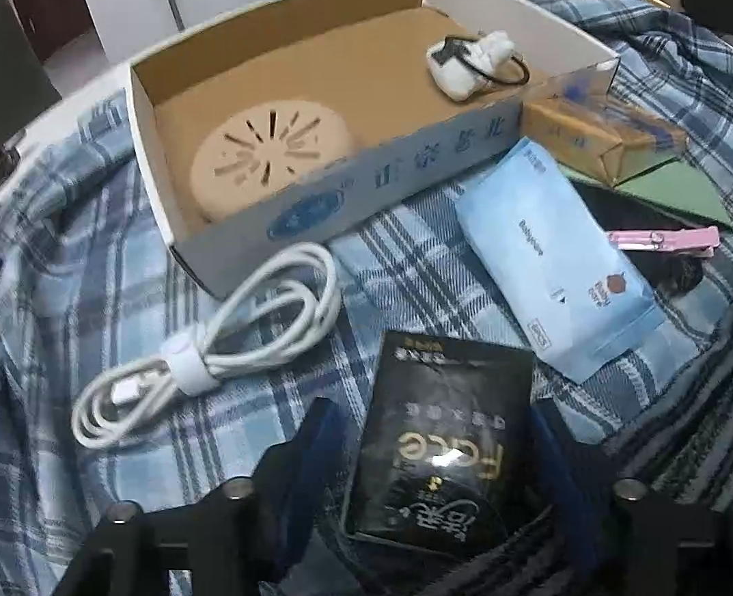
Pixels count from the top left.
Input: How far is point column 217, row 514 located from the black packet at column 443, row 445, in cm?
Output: 6.1 cm
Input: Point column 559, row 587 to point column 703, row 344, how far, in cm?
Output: 11.5 cm
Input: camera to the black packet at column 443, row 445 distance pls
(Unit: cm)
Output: 10.6 cm
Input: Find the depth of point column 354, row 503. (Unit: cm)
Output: 10.3 cm
